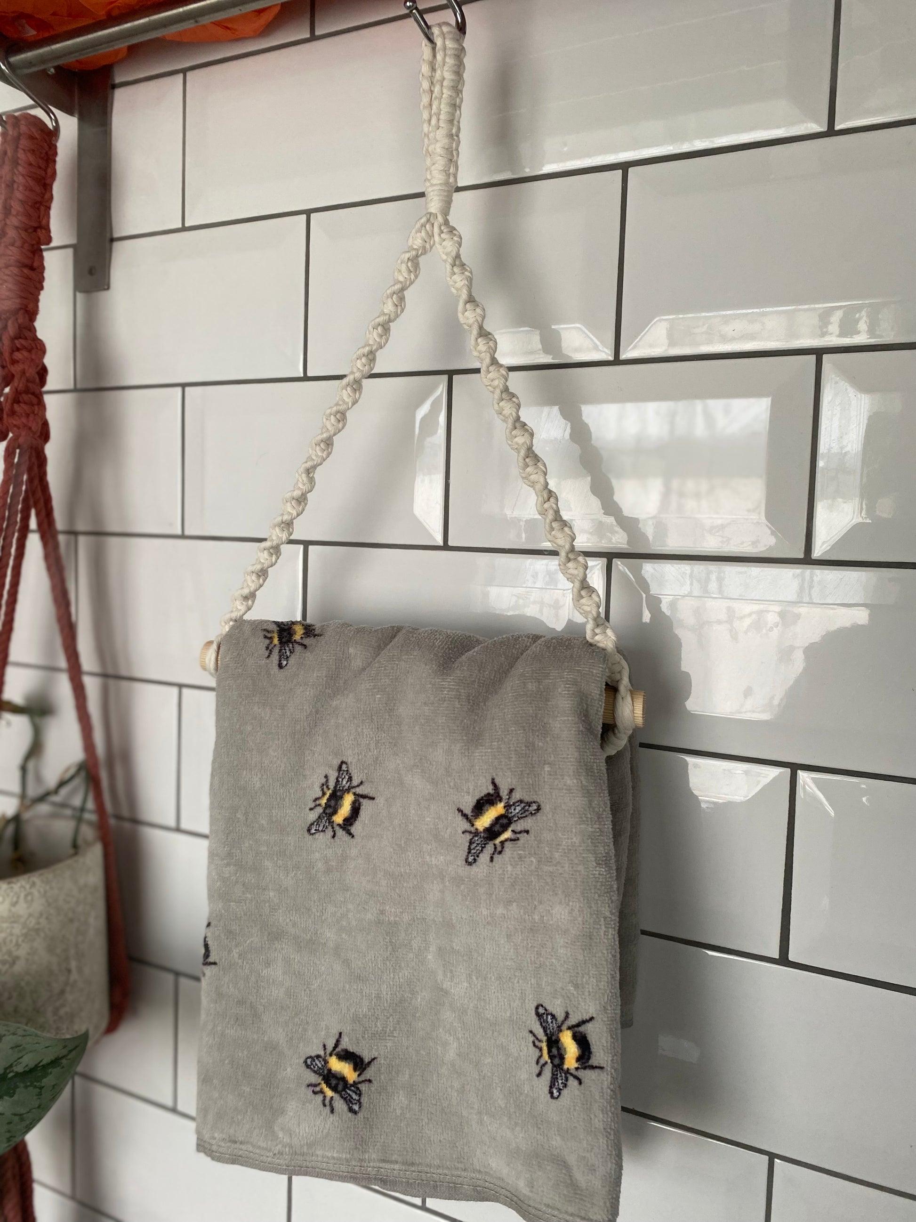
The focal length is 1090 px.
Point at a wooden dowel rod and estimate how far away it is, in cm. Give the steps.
Pixel: (607, 695)
Edge pixels: (200, 655), (644, 710)
Size in the image = √((644 − 200)² + (710 − 655)²) = 447 px
Physical size ≈ 20.4 cm
Distance from the camera = focal length × physical size ÷ size in the image = 1090 × 20.4 ÷ 447 = 49.7 cm
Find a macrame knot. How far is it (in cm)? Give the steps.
Pixel: (442, 115)
Edge pixels: (440, 215), (442, 25)
Size in the image = √((442 − 440)² + (215 − 25)²) = 190 px
Physical size ≈ 9.1 cm
Distance from the camera = focal length × physical size ÷ size in the image = 1090 × 9.1 ÷ 190 = 52.2 cm
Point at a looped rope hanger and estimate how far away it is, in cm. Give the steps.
Pixel: (495, 376)
Edge pixels: (428, 28), (611, 749)
Size in the image = √((611 − 428)² + (749 − 28)²) = 744 px
Physical size ≈ 35.8 cm
Distance from the camera = focal length × physical size ÷ size in the image = 1090 × 35.8 ÷ 744 = 52.4 cm
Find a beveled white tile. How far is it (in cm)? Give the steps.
Pixel: (643, 456)
Edge pixels: (452, 467), (807, 449)
Size in the image = √((807 − 452)² + (467 − 449)²) = 355 px
Physical size ≈ 18.1 cm
Distance from the camera = focal length × physical size ÷ size in the image = 1090 × 18.1 ÷ 355 = 55.6 cm
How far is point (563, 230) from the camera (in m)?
0.566
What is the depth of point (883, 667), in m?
0.517
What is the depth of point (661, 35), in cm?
53.8
